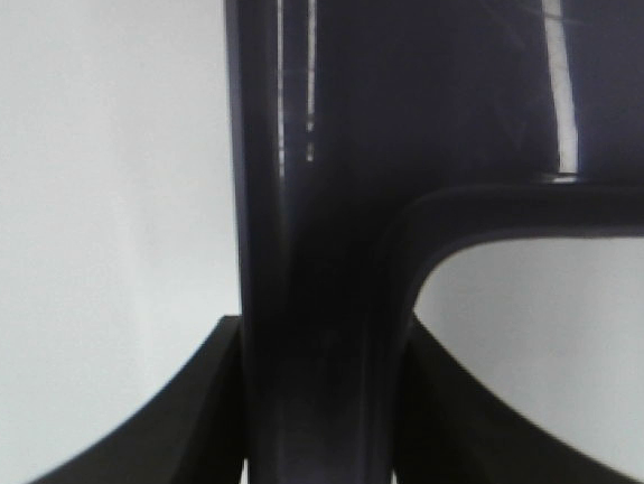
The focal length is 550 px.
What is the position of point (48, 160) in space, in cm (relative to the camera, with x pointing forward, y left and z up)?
(18.2, 9.1, 2.7)

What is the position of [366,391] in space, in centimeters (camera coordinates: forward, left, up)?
(12.9, -1.0, -3.4)

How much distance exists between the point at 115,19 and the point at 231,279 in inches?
3.59

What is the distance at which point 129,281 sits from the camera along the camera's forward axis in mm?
196

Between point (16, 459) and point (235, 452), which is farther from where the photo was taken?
point (16, 459)

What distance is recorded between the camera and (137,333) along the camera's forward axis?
20.3 centimetres

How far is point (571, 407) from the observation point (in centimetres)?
20.2

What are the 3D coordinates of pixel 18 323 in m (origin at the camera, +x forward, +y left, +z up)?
(0.205, 0.111, -0.030)

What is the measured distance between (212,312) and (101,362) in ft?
0.158

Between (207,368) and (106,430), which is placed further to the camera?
(106,430)

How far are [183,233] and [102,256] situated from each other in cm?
3.0

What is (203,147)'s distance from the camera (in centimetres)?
17.8

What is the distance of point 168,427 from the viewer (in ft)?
0.254

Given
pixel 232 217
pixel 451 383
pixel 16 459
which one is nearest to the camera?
pixel 451 383

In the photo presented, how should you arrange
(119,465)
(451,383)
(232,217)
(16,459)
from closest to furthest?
(119,465) → (451,383) → (232,217) → (16,459)

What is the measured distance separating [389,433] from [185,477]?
0.061 metres

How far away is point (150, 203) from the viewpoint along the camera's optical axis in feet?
0.609

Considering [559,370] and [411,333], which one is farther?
[559,370]

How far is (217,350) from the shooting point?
10.0cm

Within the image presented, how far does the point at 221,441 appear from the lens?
0.298 feet

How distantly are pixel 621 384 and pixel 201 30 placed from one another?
18.3 cm

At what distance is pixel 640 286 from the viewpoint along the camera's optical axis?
186mm

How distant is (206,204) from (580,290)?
0.127 m
